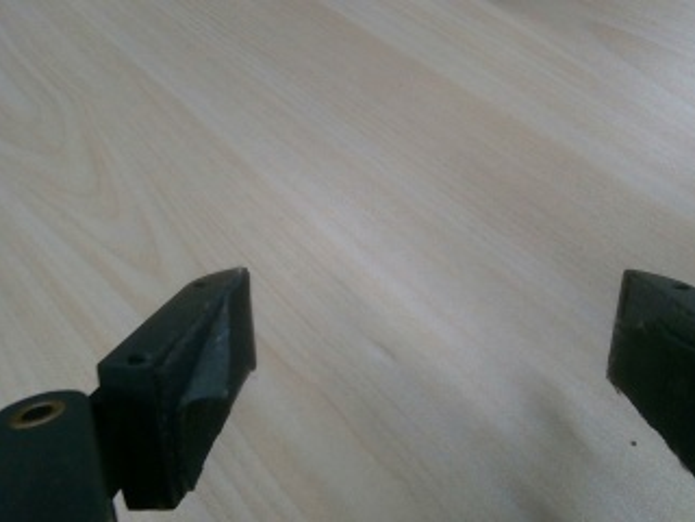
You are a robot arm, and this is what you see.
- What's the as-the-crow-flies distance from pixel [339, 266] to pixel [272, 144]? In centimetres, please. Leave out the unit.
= 6.0
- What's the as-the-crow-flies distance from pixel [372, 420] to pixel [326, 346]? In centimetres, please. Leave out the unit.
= 2.6
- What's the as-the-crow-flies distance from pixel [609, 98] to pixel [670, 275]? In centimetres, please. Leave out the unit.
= 7.5
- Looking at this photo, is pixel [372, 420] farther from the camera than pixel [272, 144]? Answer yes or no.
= No.
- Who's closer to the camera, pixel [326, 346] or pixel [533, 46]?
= pixel [326, 346]
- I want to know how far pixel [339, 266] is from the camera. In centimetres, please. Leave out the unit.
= 15.5
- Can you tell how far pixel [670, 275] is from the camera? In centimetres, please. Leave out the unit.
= 13.7
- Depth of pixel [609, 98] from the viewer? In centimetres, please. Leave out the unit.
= 17.2
